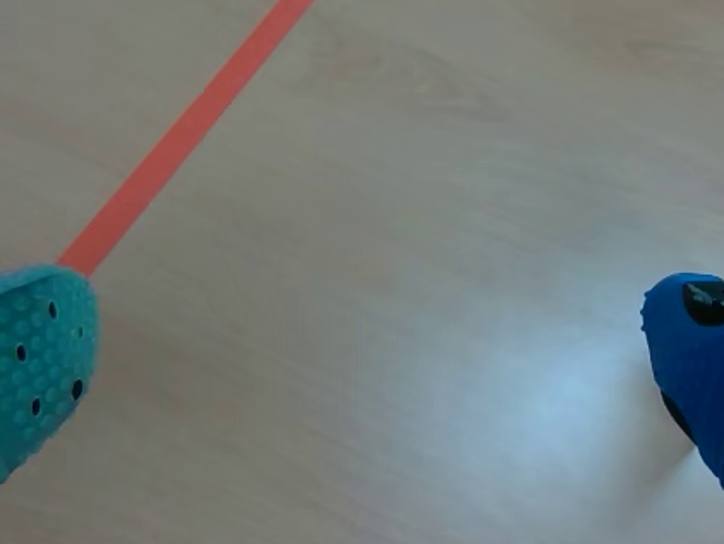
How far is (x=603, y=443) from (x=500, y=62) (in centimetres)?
25.3

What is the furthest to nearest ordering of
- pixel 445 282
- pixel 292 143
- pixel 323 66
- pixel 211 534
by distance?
pixel 323 66, pixel 292 143, pixel 445 282, pixel 211 534

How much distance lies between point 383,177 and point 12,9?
0.265 m

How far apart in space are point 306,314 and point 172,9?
0.240 m

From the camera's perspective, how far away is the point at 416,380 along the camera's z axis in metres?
0.324

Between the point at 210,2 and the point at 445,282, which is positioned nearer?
the point at 445,282

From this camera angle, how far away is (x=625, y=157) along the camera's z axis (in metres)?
0.395

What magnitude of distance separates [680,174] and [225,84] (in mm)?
281

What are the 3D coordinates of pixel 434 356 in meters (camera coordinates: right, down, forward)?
(0.036, 0.042, 0.331)

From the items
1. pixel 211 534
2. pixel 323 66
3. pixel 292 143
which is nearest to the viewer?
pixel 211 534

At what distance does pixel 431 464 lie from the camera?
304mm

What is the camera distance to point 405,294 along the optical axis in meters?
0.347

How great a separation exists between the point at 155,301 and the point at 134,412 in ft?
0.188

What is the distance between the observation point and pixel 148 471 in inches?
11.96

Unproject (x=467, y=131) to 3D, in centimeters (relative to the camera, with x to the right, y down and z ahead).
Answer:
(6.4, -8.5, 40.3)

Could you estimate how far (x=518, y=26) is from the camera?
1.477 ft

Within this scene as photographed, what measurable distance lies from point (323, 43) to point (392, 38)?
1.77 inches

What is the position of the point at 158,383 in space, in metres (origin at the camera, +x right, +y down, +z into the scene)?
(-0.094, 0.052, 0.324)

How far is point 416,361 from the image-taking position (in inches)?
12.96

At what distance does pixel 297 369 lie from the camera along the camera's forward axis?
327 millimetres

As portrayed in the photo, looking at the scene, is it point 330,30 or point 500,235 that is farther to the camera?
point 330,30

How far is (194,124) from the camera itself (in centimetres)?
40.2

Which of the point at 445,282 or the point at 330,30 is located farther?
the point at 330,30
